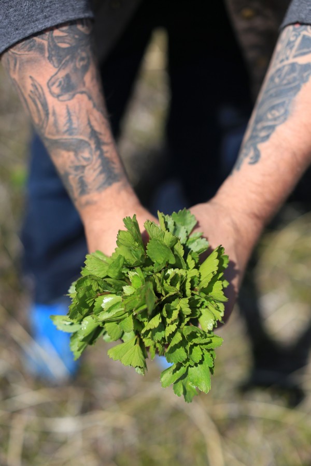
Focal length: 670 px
How far back from the lens is the bunch of leafy greens? -> Estimated at 2.3 ft.
How far back from the lens is the blue boot at (50, 344)? -> Estimated at 4.3 ft.
How far back from the lens is pixel (216, 312)? -> Estimated at 2.4 ft.
How far back from the lens is pixel (288, 378)? -> Estimated at 4.0 ft.
How far back from the lens is pixel (0, 357)? -> Estimated at 4.2 ft.
